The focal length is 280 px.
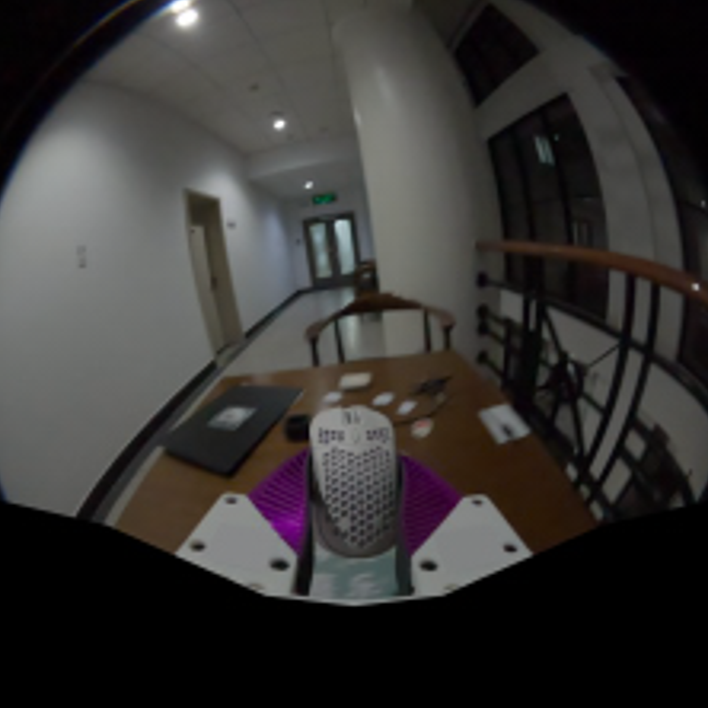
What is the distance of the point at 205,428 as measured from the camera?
1.743 feet

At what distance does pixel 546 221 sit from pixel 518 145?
1.755m

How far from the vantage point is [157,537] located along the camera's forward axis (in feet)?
0.856

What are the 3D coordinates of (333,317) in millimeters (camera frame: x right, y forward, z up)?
(-104, 1400, 185)

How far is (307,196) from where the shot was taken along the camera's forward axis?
6.037 m

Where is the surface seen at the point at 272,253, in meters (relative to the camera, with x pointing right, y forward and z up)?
(-1.648, 5.247, 2.036)

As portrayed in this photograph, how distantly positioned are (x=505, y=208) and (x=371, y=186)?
498.2 centimetres

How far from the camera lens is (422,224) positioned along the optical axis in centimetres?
143.7

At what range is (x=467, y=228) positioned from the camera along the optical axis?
4.522ft

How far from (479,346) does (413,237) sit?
78.2 cm

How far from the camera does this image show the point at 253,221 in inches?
164.57

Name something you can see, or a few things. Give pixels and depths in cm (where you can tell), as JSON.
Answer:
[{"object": "wooden chair", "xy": [377, 301], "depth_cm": 144.4}, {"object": "pale grey mouse", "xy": [355, 489], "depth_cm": 12.0}, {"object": "railing", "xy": [604, 317]}, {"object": "brown wooden table", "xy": [476, 428], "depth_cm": 45.0}]

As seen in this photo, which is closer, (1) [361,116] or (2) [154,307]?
(1) [361,116]

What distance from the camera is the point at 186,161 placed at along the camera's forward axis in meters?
2.022

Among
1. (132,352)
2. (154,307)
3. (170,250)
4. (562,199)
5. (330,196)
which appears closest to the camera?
(132,352)

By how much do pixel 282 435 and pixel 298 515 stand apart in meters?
0.453

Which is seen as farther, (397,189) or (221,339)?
(221,339)

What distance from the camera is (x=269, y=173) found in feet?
12.363
